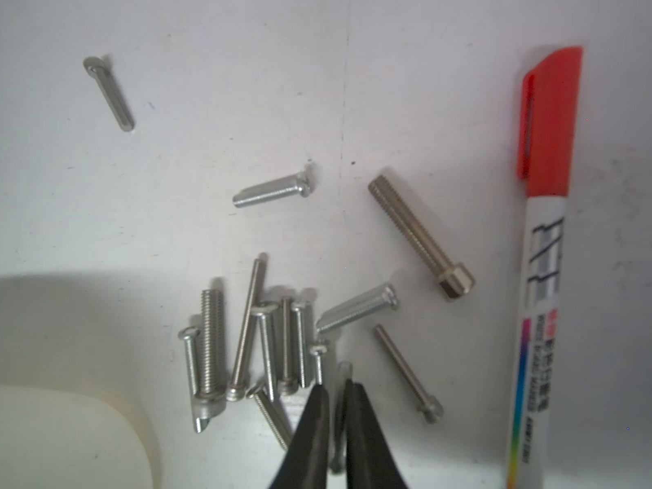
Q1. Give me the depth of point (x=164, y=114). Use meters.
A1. 0.13 meters

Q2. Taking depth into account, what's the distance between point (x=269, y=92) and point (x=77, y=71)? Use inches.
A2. 4 inches

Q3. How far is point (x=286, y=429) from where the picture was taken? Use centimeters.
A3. 11 centimeters

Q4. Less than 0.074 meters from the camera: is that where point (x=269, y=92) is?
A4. No

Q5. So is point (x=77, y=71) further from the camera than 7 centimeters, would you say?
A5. Yes

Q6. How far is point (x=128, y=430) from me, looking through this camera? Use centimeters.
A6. 13 centimeters

